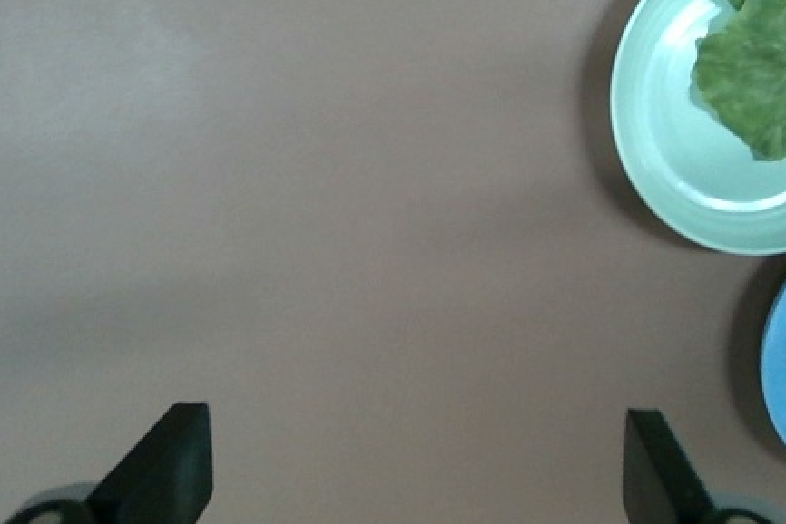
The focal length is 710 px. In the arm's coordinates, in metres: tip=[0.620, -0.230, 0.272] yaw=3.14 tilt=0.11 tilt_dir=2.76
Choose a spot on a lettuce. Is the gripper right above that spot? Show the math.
Lettuce: at (779, 62)
Going straight down, the gripper lands at: (402, 221)
Gap right in the picture: about 0.230 m
Gap up in the picture: about 0.093 m
Picture right, in the arm's axes = (cos(yaw), sin(yaw)) = (cos(3.14), sin(3.14)) = (-1.000, 0.002)
Picture up, in the arm's axes = (-sin(yaw), cos(yaw)) = (-0.002, -1.000)
Move = gap right * picture right + gap up * picture up = 0.230 * (-1.000, 0.002) + 0.093 * (-0.002, -1.000) = (-0.230, -0.093) m
Target = tip + move = (0.620, -0.230) + (-0.230, -0.093) = (0.390, -0.323) m
Distance to move = sqrt((-0.230)^2 + (-0.093)^2) = 0.248 m
Lined up (within 0.02 m)? 0.248 >= 0.02, so no
